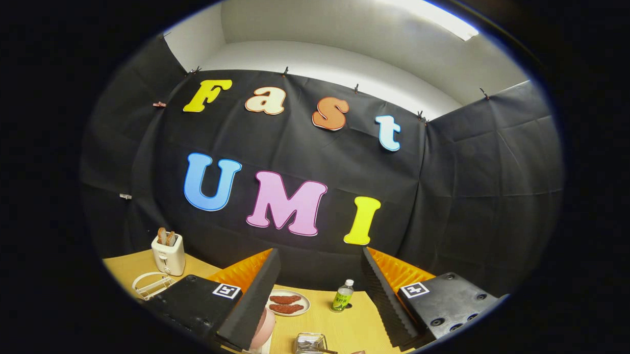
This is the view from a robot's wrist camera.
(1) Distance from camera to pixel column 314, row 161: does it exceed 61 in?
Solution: No
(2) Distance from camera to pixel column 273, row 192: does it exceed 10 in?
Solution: Yes
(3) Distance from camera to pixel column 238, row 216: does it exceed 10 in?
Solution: Yes
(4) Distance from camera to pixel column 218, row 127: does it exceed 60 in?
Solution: No
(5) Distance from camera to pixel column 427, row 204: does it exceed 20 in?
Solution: Yes
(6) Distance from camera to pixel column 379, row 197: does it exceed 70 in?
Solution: No
